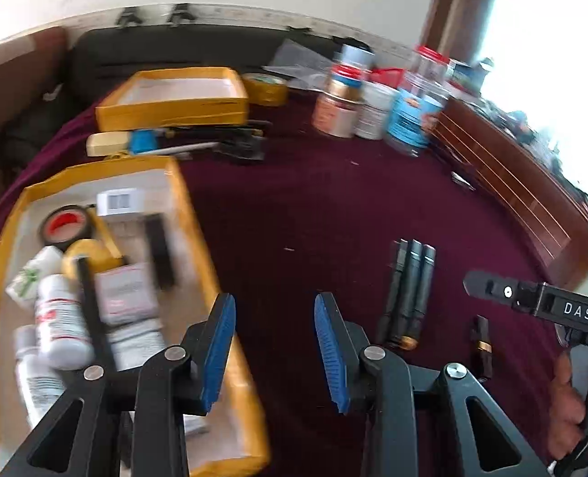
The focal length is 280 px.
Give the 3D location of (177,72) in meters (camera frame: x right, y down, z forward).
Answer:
(-0.272, -0.395, 0.539)

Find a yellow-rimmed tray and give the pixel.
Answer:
(193, 221)

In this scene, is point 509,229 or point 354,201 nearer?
point 354,201

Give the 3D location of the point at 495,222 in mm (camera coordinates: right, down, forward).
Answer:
(393, -26, 441)

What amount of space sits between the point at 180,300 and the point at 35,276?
123 millimetres

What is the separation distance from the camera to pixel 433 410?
0.217 feet

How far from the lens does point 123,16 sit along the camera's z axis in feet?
3.079

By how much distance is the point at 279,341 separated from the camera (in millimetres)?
204

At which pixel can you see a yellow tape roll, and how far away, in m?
[265, 89], 0.527 m

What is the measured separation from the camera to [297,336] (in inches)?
8.29

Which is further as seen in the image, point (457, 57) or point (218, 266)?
point (457, 57)

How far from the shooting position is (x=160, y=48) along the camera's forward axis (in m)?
1.068

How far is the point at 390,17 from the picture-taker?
1.340 meters

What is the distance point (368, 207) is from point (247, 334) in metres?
0.238

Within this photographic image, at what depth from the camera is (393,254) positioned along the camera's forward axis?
30.6 centimetres

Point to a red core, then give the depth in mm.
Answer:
(61,221), 209 mm

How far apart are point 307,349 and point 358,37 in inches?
74.25

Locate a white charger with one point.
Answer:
(120, 201)

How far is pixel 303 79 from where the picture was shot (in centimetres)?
113.1

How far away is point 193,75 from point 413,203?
1.837 ft

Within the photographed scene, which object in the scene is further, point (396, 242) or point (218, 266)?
point (396, 242)
